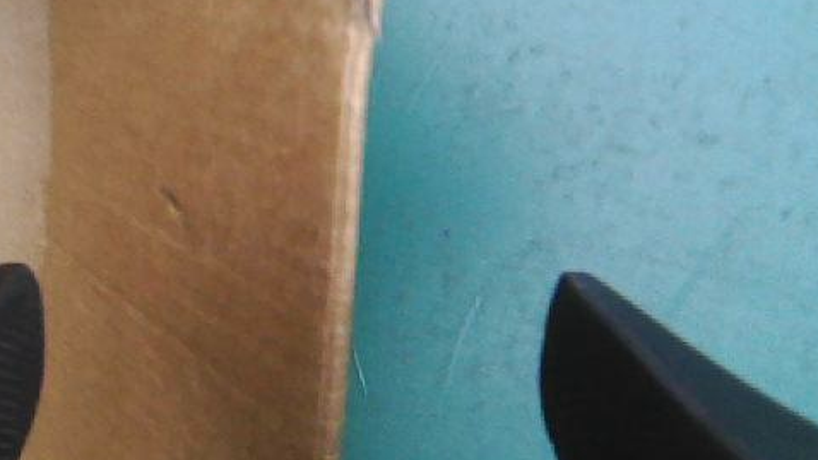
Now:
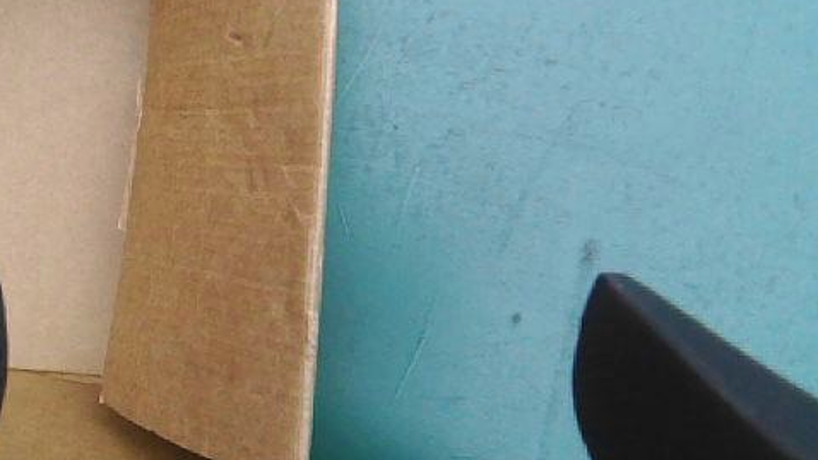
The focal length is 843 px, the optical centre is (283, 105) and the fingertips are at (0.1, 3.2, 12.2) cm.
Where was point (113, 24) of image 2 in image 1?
[0, 49]
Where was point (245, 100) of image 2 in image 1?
[186, 332]
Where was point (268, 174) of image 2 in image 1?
out of view
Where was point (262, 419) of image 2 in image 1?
out of view
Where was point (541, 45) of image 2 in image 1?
[695, 110]
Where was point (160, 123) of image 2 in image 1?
[65, 279]
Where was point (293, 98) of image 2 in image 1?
[265, 396]
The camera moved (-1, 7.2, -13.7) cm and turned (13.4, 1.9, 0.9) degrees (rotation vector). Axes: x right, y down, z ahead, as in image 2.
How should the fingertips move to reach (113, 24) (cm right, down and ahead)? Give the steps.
Same point in image 1: (0, 49)
Lens distortion: small
Without the rotation = (0, 49) rotated by (-13.4, -1.9, -0.9) degrees = (-35, 253)
Parallax in y = 253 - 24 = 229 px
Pixels from centre = 253 - 105 = 148 px
Depth = (focal length × move down - pixels from centre × move ahead) / parallax = (843 × 7.2 - 148 × (-13.7)) / 229 = (6069.6 - (-2027.6)) / 229 = 8097.2 / 229 = 35.4 cm
Right of the camera = (x - centre x) × depth / focal length = (113 - 283) × 35.4 / 843 = -7.1 cm
Down from the camera = (y - centre y) × depth / focal length = (24 - 105) × 35.4 / 843 = -3.4 cm
Offset = (right, down, depth) - fingertips = (-7.1, -3.4, 35.4) - (0.1, 3.2, 12.2) = (-7.2, -6.6, 23.2) cm
Would closing now pinch that exact spot? no
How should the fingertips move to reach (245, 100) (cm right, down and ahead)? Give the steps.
Same point in image 1: (186, 332)
Lens distortion: small
Without the rotation = (186, 332) rotated by (-13.4, -1.9, -0.9) degrees = (152, 566)
Parallax in y = 566 - 100 = 466 px
Pixels from centre = 566 - 105 = 461 px
Depth = (focal length × move down - pixels from centre × move ahead) / parallax = (843 × 7.2 - 461 × (-13.7)) / 466 = (6069.6 - (-6315.7)) / 466 = 12385.3 / 466 = 26.6 cm
Right of the camera = (x - centre x) × depth / focal length = (245 - 283) × 26.6 / 843 = -1.2 cm
Down from the camera = (y - centre y) × depth / focal length = (100 - 105) × 26.6 / 843 = -0.2 cm
Offset = (right, down, depth) - fingertips = (-1.2, -0.2, 26.6) - (0.1, 3.2, 12.2) = (-1.3, -3.4, 14.4) cm
Would closing now pinch that exact spot? no
